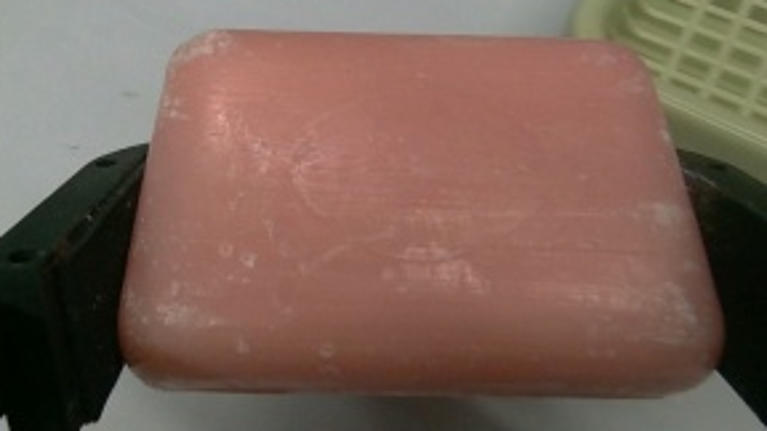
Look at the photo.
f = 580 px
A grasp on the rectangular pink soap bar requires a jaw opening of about 4.9 cm.
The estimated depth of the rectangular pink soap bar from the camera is 7.1 cm.
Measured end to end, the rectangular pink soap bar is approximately 7.1 cm.
